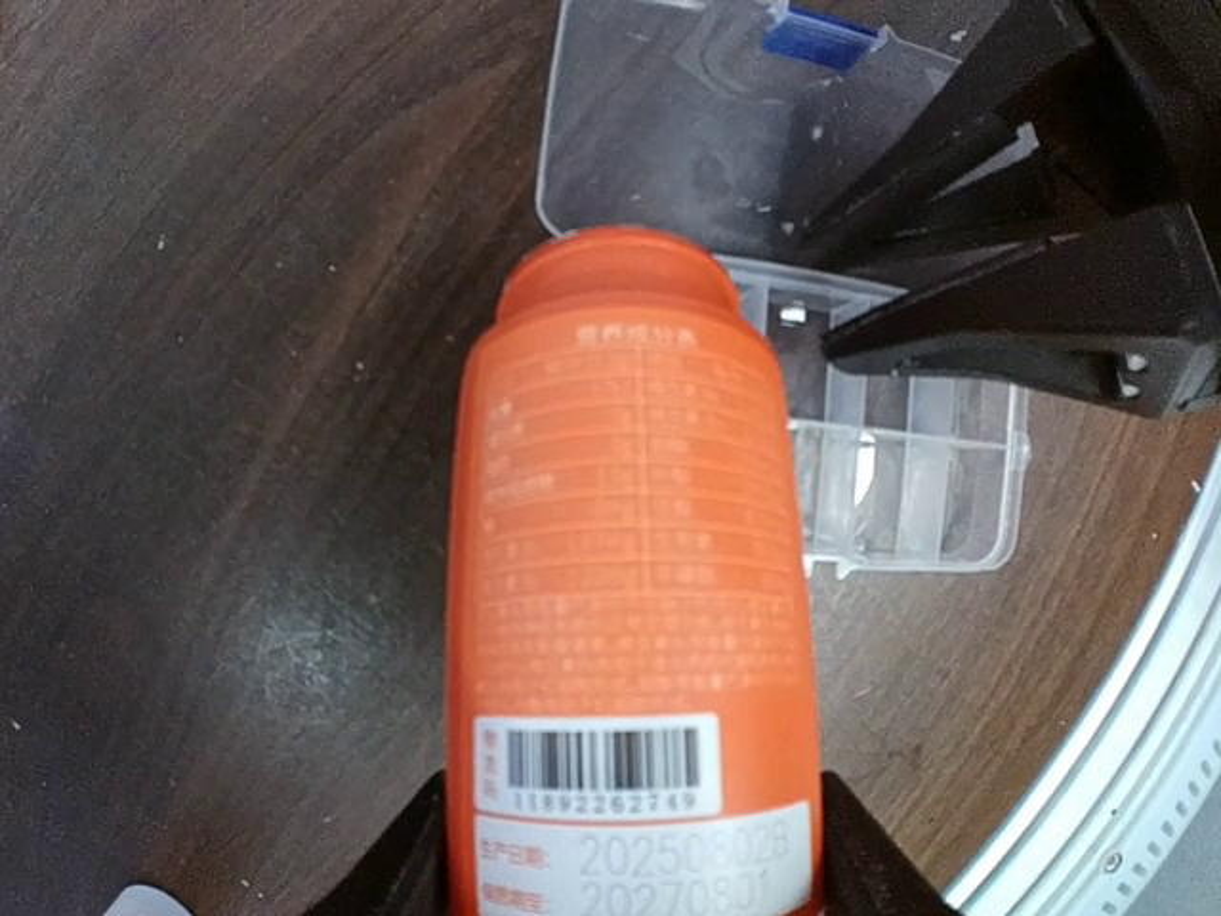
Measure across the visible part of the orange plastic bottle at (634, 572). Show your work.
Actual span ≈ 4.5 cm
Edges: (451, 572), (802, 572)
Apparent span = 802 − 451 = 351 px
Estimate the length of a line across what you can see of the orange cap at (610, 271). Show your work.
Actual span ≈ 3.4 cm
Edges: (513, 274), (724, 269)
Apparent span = √((724 − 513)² + (274 − 269)²) = 211 px
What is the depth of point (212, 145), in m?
0.133
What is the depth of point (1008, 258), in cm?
9.0
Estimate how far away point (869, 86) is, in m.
0.154
